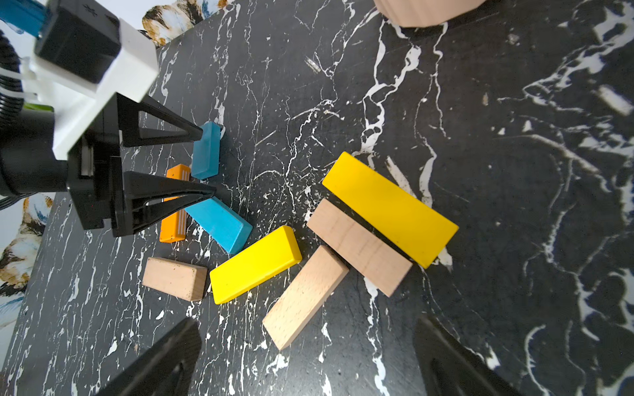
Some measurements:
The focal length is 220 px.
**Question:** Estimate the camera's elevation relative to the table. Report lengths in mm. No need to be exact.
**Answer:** 169

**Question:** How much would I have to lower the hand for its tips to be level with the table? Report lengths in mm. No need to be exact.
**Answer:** 75

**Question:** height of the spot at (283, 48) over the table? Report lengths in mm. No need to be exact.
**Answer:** 0

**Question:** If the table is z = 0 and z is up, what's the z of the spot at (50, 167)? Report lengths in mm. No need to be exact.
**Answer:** 127

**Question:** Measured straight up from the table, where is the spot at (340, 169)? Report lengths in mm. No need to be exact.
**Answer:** 15

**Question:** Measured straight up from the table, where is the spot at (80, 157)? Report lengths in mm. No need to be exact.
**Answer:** 117

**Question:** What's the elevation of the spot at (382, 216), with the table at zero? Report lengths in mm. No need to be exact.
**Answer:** 15

